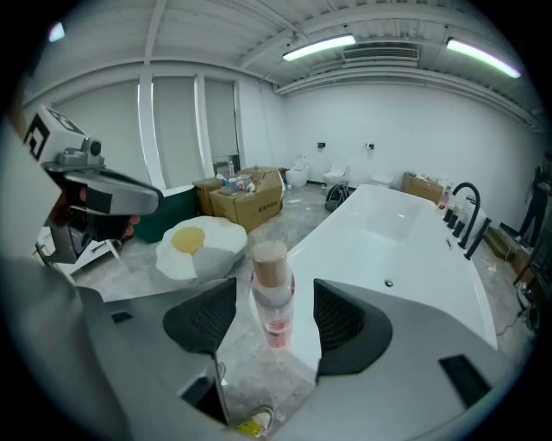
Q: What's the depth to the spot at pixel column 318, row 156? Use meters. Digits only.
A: 3.10
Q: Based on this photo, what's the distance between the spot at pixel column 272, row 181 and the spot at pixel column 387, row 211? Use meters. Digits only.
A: 1.33
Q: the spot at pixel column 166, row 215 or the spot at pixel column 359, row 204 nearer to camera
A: spot at pixel column 359, row 204
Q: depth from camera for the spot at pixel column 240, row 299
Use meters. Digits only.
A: 0.82
